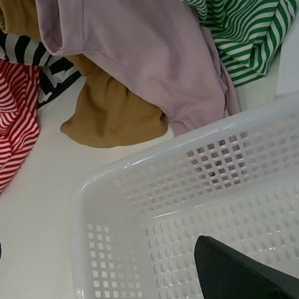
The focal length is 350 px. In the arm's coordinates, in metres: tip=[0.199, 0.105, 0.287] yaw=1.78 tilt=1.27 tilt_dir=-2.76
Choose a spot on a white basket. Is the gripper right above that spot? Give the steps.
White basket: pixel (82, 274)
Spot straight below the gripper: (221, 292)
Error right in the picture ≈ -0.114 m
Error up in the picture ≈ 0.015 m
Picture right, in the arm's axes = (cos(yaw), sin(yaw)) = (cos(1.78), sin(1.78)) = (-0.208, 0.978)
Picture up, in the arm's axes = (-sin(yaw), cos(yaw)) = (-0.978, -0.208)
Move = error right × picture right + error up × picture up = -0.114 × (-0.208, 0.978) + 0.015 × (-0.978, -0.208) = (0.009, -0.115) m
New position = tip + move = (0.199, 0.105) + (0.009, -0.115) = (0.208, -0.010) m
Length of the move = √(0.009² + (-0.115)²) = 0.115 m
Lined up (within 0.02 m)? 0.115 ≥ 0.02, so no
